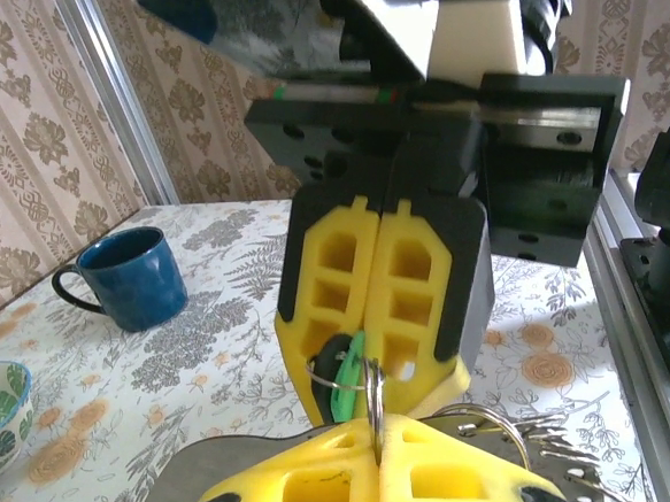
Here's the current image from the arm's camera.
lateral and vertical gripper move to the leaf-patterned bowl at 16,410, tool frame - Left 26.8 cm and down 16.3 cm
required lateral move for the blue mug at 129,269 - Left
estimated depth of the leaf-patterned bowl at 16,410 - 33.1 cm
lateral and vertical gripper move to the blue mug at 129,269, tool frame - Left 24.2 cm and down 11.3 cm
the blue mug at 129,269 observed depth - 43.8 cm
